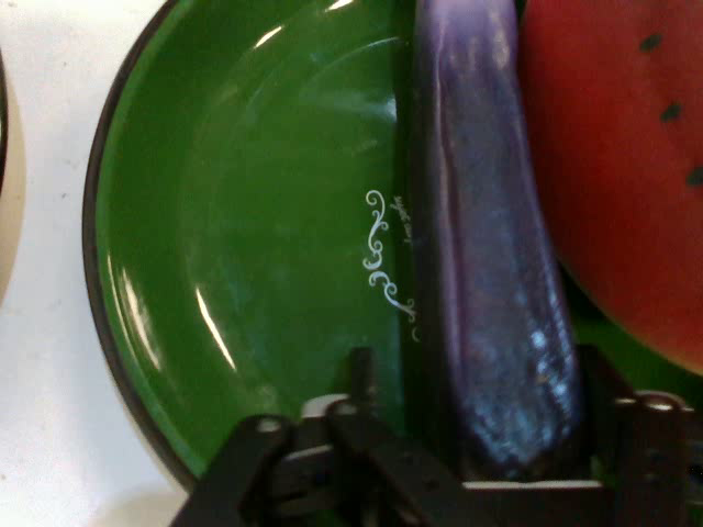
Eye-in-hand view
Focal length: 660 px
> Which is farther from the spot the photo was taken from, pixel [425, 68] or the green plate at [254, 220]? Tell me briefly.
That would be the green plate at [254, 220].
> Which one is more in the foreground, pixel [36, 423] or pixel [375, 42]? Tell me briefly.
Closer: pixel [36, 423]
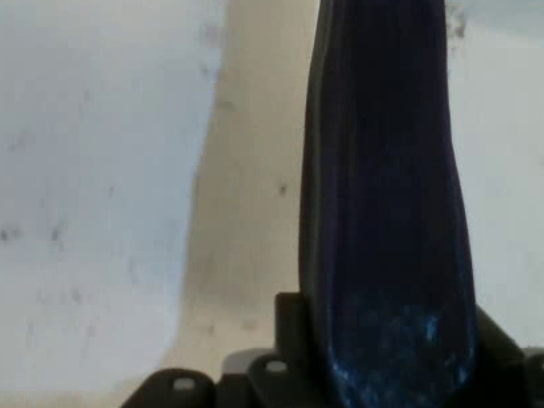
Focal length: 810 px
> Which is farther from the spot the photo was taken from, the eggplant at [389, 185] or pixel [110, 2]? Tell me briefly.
That would be pixel [110, 2].
